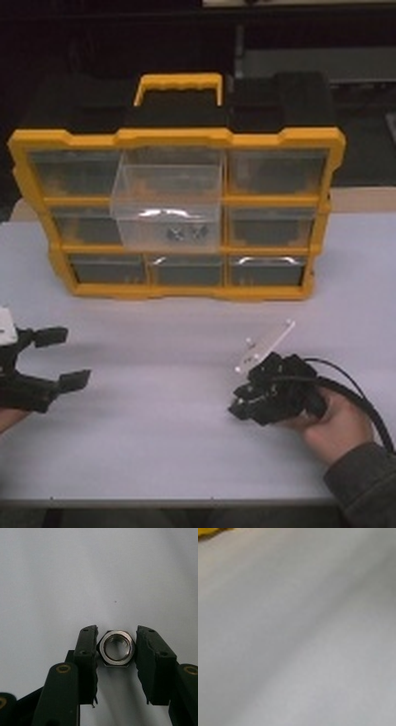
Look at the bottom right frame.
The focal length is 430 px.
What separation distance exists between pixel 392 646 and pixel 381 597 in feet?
0.163

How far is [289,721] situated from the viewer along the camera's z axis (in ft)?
0.768

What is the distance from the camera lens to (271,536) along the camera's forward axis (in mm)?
361

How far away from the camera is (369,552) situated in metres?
0.364

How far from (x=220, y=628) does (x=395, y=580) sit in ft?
0.480

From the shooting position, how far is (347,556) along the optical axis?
35.5 centimetres

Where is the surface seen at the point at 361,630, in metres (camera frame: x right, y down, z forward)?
(0.043, 0.003, 0.294)

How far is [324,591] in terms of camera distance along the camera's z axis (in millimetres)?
319

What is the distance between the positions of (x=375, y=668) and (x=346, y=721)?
4.7cm

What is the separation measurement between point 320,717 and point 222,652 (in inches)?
2.87

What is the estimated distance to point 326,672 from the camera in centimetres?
26.4

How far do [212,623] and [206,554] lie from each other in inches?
3.02

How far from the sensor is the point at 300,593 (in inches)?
12.34

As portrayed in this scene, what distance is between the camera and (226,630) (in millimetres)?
276

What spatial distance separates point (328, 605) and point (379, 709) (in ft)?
0.295

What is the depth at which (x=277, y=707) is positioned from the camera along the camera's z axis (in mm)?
239

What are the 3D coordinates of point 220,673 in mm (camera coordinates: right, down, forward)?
(-46, 28, 251)

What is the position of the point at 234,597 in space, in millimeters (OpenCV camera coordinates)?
(-45, -21, 301)
